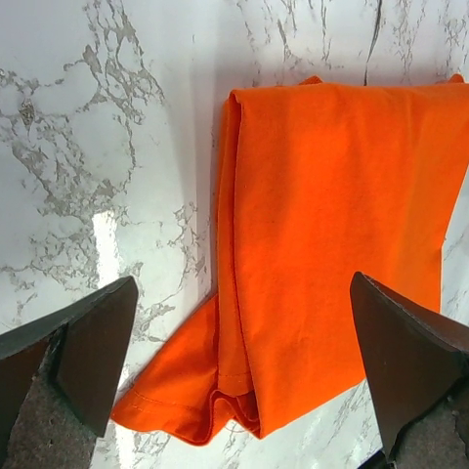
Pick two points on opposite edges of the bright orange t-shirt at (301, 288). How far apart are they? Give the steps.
Actual size ~ 20.8 cm
Opposite edges: (250, 432), (375, 85)
Apparent size = sqrt((375 - 250)**2 + (432 - 85)**2) = 369 px
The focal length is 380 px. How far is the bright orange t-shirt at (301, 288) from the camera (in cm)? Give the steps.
Distance = focal length * actual size / apparent size = 380 * 20.8 / 369 = 21.4 cm
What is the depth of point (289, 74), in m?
0.19
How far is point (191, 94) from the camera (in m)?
0.17
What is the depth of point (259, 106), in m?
0.16
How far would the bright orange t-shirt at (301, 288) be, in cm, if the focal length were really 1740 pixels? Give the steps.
Distance = focal length * actual size / apparent size = 1740 * 20.8 / 369 = 98.1 cm
